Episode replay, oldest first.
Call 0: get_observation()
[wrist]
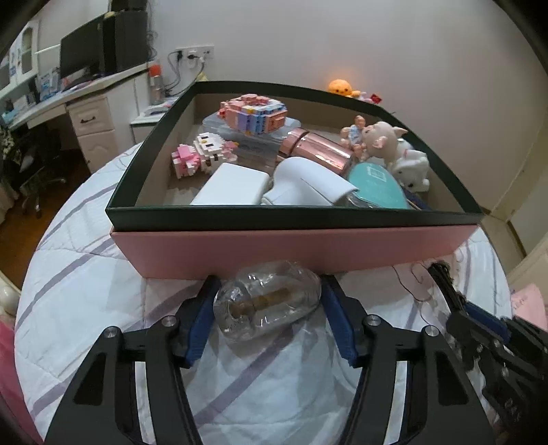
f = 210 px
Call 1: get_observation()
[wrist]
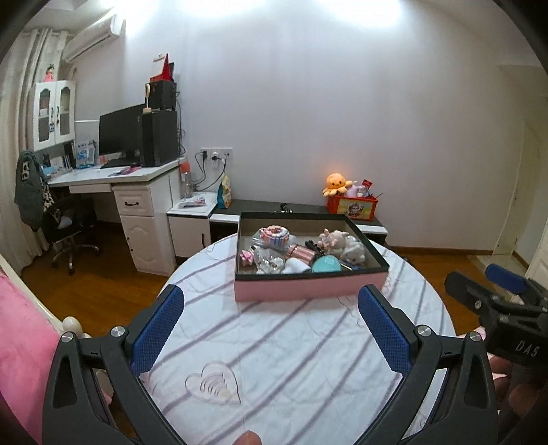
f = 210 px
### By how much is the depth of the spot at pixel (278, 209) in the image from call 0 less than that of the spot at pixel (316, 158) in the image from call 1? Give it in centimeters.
135.4 cm.

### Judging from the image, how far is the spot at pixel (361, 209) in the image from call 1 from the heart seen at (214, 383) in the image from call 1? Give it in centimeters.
138.2 cm.

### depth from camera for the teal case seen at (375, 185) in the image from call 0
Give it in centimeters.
13.7 cm.

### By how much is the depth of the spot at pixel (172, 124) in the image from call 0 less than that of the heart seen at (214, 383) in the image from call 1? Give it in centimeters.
4.2 cm.

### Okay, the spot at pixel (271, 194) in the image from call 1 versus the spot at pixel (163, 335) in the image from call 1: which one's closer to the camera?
The spot at pixel (163, 335) in the image from call 1.

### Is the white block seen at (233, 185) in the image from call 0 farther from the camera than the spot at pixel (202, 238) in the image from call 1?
No.

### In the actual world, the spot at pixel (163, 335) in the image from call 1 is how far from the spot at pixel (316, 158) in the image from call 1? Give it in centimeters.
150.8 cm.

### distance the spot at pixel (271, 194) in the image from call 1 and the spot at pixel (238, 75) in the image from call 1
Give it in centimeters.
92.9 cm.

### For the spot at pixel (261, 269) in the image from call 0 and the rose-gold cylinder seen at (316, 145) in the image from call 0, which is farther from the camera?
The rose-gold cylinder seen at (316, 145) in the image from call 0.

